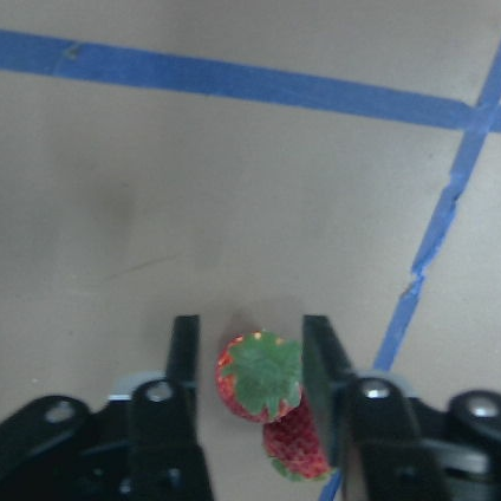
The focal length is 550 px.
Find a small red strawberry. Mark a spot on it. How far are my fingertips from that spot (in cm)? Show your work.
Where the fingertips would meet: pixel (253, 349), depth ≈ 15.9 cm
Small red strawberry: pixel (258, 373), depth ≈ 18.0 cm
Forward = object depth − fingertip depth = 18.0 − 15.9 = 2.1 cm
Right of the fingertips ≈ 0.3 cm
Down from the fingertips ≈ 1.3 cm
Distance = √(forward² + right² + down²) = √(2.1² + 0.3² + 1.3²) = 2.5 cm
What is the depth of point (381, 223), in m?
0.18
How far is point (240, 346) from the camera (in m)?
0.18
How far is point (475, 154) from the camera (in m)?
0.17
